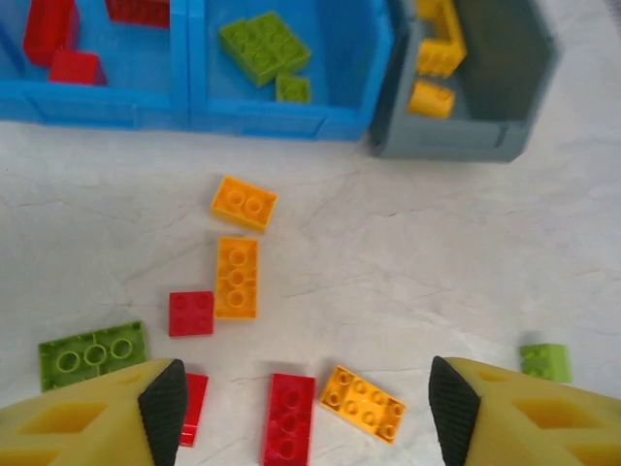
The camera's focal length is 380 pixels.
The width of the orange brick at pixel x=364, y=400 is 3.2 centimeters.
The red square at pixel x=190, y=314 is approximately 3.1 centimeters in width.
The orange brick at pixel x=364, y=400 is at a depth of 28.5 centimeters.
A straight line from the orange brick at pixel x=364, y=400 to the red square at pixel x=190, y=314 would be 14.4 centimeters long.
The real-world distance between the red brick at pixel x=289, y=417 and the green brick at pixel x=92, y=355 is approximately 14.1 centimeters.
